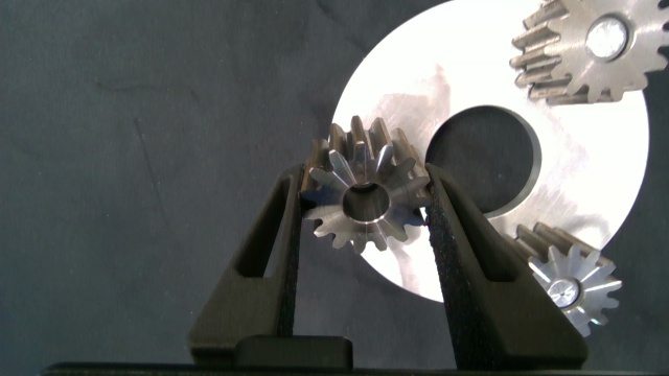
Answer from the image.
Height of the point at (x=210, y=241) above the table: 0 millimeters.
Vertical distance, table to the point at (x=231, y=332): 98 millimeters.
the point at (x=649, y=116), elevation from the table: 0 millimeters.
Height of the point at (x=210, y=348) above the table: 100 millimeters.
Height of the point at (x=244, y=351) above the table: 103 millimeters.
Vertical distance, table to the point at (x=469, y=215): 60 millimeters.
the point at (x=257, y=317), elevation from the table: 95 millimeters.
